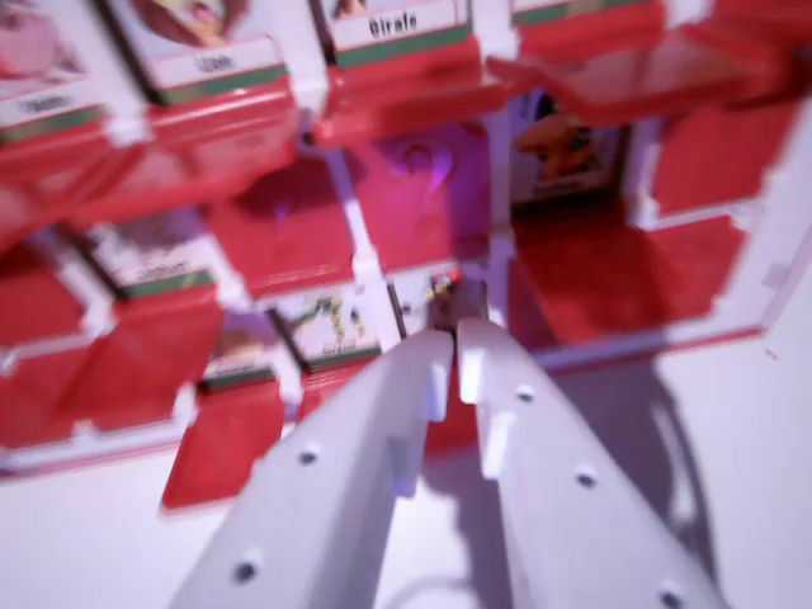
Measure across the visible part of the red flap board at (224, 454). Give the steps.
Actual size ≈ 3.4 cm
Endpoints: (207, 502), (251, 384)
Apparent size = √((251 - 207)² + (502 - 384)²) = 126 px
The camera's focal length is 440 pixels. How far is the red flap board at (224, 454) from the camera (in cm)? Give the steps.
Depth = focal length × actual size / apparent size = 440 × 3.4 / 126 = 11.9 cm
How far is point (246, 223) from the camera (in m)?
0.090
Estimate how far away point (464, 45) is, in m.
0.076
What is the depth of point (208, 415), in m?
0.126
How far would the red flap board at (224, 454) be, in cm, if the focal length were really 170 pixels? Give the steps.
Depth = focal length × actual size / apparent size = 170 × 3.4 / 126 = 4.6 cm
